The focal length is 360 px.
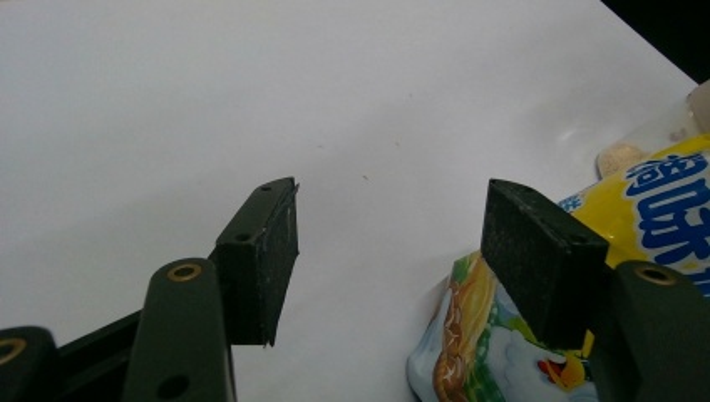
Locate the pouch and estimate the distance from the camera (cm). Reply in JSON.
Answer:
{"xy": [653, 193], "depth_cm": 11.0}

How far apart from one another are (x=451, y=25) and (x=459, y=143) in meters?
0.14

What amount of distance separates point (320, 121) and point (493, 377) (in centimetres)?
17.2

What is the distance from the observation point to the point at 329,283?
185 mm

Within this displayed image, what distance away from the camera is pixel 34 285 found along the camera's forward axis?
14.4cm

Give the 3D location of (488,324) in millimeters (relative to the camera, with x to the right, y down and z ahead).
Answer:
(50, 46, 137)

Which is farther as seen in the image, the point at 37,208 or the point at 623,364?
the point at 37,208

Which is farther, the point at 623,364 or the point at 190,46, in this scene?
the point at 190,46

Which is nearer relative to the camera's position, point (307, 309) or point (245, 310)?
point (245, 310)

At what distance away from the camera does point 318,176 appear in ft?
0.70

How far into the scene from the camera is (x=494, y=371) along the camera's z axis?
0.421ft

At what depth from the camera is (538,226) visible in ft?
0.26

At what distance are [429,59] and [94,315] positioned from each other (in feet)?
0.94

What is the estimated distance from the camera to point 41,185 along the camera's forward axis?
0.534 ft

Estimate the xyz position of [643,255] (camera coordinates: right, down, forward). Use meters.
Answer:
(0.085, 0.016, 0.106)

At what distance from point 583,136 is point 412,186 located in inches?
7.87

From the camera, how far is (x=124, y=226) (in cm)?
16.6

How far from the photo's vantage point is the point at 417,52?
306mm
